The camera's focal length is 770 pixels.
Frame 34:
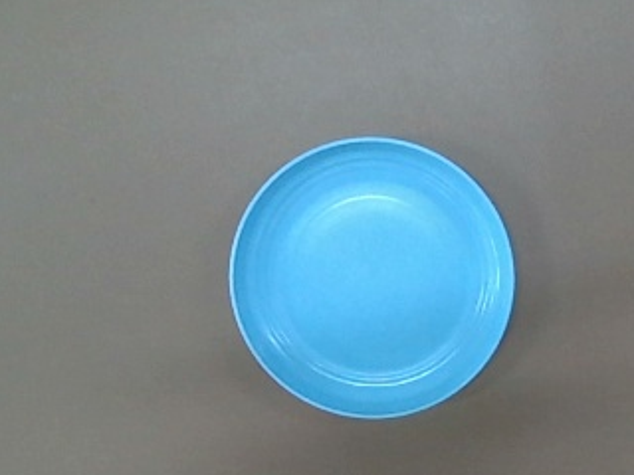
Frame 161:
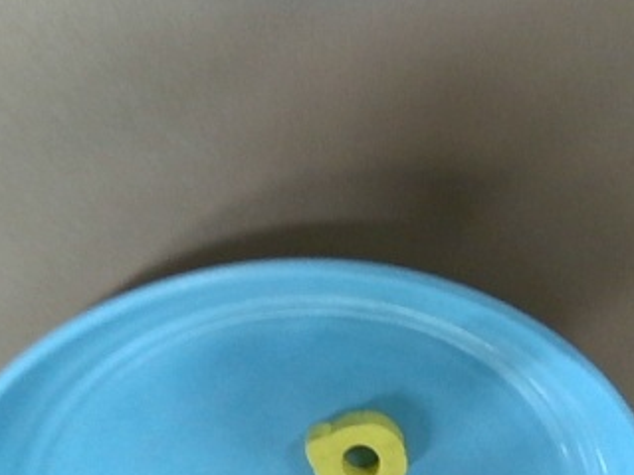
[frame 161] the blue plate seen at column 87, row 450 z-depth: 7.8 in
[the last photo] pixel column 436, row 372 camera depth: 7.5 in
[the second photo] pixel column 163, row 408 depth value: 7.7 in
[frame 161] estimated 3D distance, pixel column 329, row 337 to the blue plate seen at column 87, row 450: 2.7 in
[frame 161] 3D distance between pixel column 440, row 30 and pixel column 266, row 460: 4.6 in
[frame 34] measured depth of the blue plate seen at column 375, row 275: 21.5 in
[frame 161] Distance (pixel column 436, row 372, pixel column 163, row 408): 2.7 in
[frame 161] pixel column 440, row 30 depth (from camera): 6.9 in
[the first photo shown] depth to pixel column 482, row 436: 21.8 in
